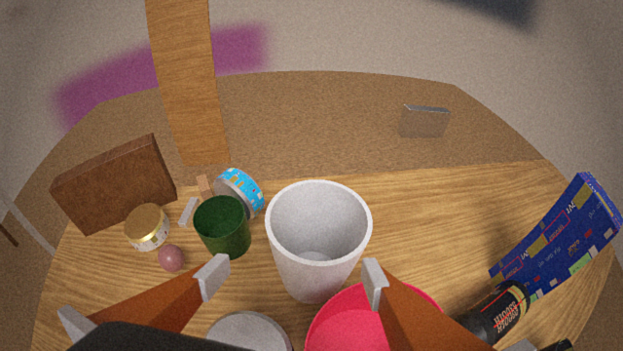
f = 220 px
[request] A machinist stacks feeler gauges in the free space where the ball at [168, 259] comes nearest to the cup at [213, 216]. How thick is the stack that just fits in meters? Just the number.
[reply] 0.035
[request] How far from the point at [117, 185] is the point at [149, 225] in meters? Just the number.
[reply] 0.097
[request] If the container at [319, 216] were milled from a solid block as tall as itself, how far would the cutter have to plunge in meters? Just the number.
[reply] 0.134
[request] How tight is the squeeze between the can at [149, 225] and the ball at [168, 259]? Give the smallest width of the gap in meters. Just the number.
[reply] 0.029
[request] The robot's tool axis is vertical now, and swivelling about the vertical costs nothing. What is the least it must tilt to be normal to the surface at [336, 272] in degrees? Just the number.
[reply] 88
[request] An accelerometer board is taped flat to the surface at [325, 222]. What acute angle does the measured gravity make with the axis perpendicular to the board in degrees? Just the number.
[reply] 87
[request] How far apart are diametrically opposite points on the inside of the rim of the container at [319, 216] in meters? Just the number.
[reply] 0.089
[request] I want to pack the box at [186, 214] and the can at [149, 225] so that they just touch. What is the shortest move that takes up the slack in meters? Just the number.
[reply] 0.018
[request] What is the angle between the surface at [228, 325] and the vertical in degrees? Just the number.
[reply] 90
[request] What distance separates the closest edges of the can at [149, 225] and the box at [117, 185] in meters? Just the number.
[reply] 0.011
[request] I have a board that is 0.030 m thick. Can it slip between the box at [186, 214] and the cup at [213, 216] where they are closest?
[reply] yes
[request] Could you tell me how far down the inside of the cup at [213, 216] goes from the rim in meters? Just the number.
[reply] 0.061
